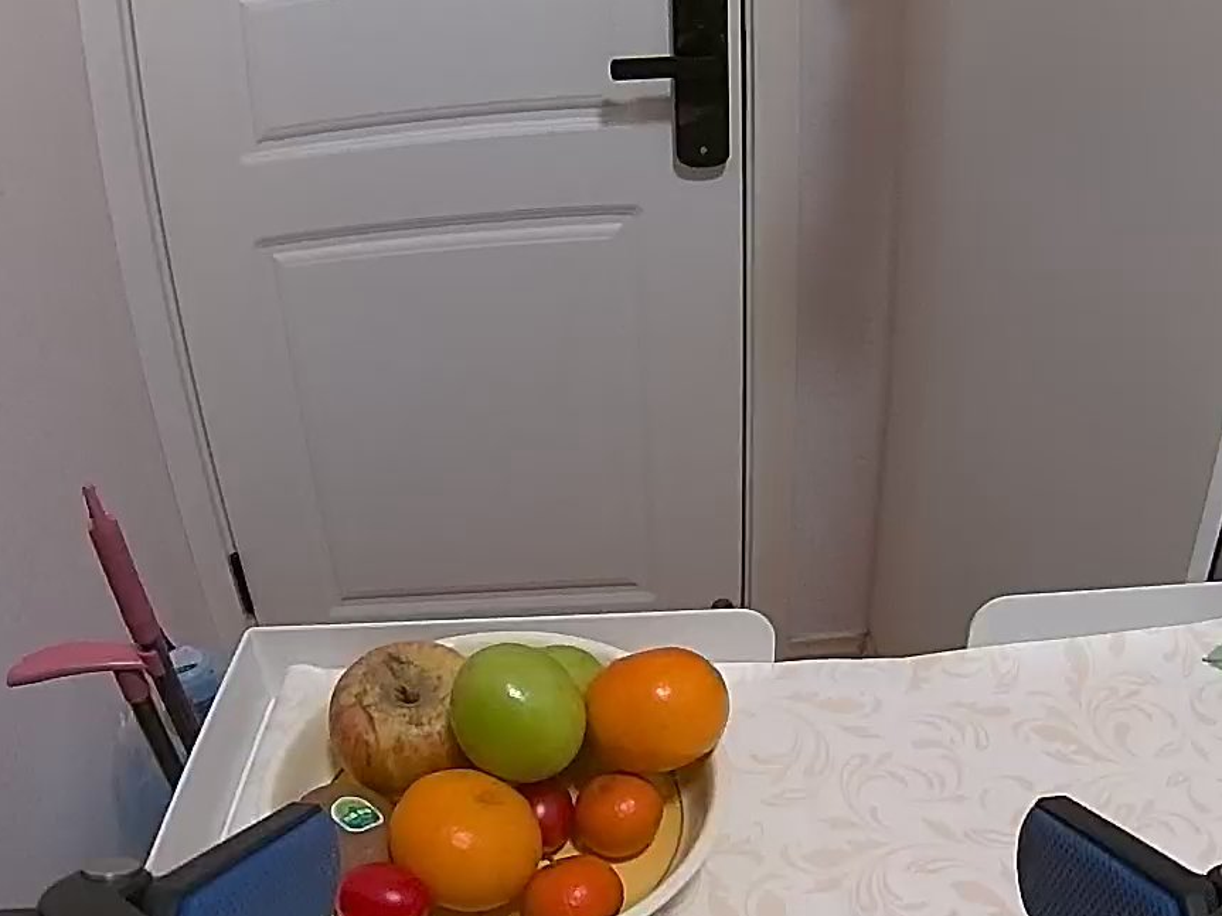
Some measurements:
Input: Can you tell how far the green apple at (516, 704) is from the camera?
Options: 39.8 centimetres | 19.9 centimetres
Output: 39.8 centimetres
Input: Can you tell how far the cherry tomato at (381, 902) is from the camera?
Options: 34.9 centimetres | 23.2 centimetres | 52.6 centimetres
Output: 34.9 centimetres
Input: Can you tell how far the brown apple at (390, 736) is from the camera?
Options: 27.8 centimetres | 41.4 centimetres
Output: 41.4 centimetres
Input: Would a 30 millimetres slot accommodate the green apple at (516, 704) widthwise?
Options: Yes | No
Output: No
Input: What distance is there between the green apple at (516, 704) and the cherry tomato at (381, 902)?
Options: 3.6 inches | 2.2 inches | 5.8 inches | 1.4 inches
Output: 3.6 inches
